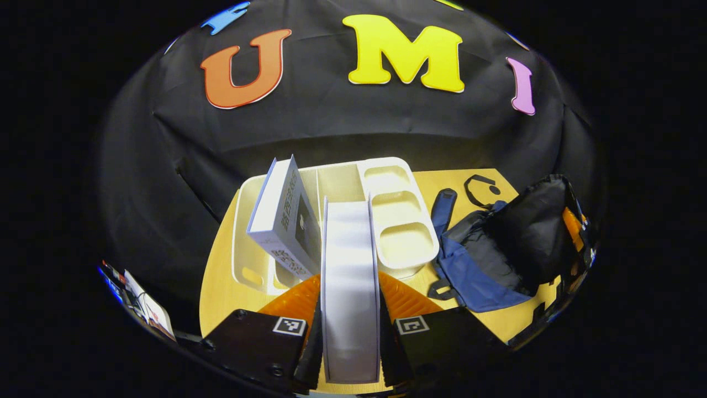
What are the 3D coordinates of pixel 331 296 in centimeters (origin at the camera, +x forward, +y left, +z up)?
(9.9, 1.4, -7.1)

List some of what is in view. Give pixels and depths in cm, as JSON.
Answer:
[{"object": "white book", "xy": [349, 260], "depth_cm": 12.2}, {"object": "white bookshelf", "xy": [395, 221], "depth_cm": 27.3}, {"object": "light wooden table", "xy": [221, 293], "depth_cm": 28.0}]

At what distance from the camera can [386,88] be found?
369 mm

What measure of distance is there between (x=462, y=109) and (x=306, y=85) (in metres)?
0.456

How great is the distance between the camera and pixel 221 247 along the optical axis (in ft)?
1.246

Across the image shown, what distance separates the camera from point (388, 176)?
1.082ft

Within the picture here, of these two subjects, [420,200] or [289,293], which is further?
[420,200]

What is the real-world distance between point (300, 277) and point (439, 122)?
0.568m

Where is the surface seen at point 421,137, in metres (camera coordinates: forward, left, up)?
(0.471, -0.212, 0.220)

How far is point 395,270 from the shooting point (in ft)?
0.776

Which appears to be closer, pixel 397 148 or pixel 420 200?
pixel 420 200

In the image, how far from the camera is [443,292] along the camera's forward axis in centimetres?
30.2

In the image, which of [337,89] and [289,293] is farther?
[337,89]

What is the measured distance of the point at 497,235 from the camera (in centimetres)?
35.3

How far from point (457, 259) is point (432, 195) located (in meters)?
0.246

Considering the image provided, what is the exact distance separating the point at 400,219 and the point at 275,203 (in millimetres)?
194

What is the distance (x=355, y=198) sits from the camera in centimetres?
39.6

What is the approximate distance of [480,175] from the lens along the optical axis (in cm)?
53.7
